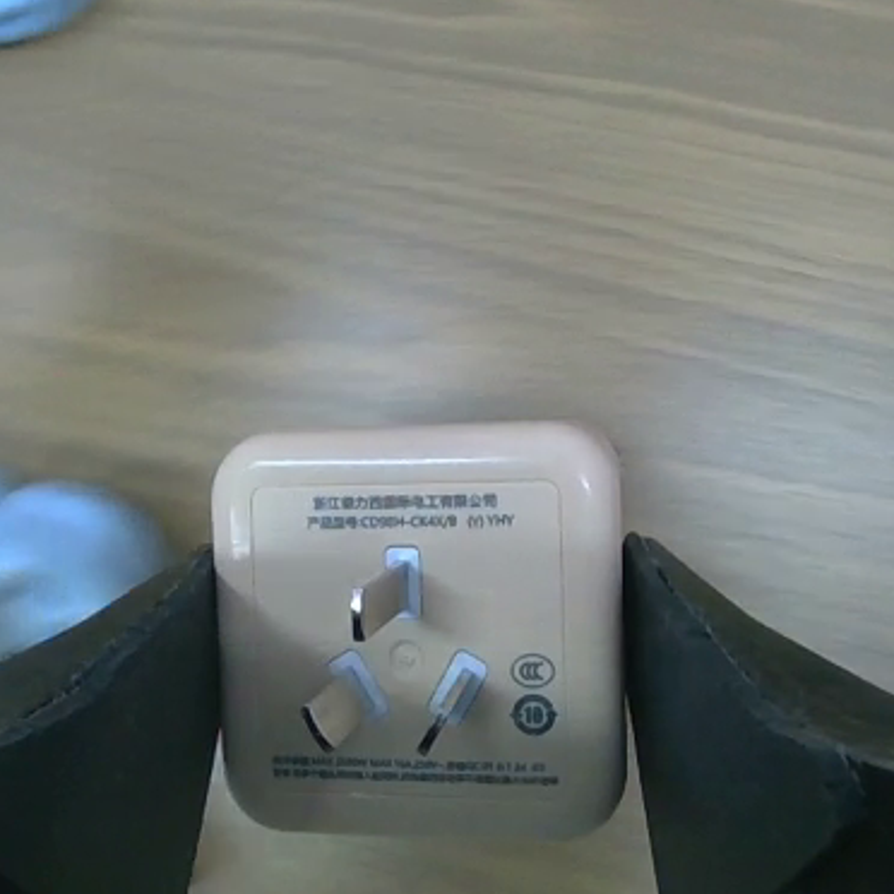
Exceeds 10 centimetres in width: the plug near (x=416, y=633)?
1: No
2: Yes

1

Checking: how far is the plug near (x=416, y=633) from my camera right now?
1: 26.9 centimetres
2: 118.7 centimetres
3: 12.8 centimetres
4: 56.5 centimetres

3

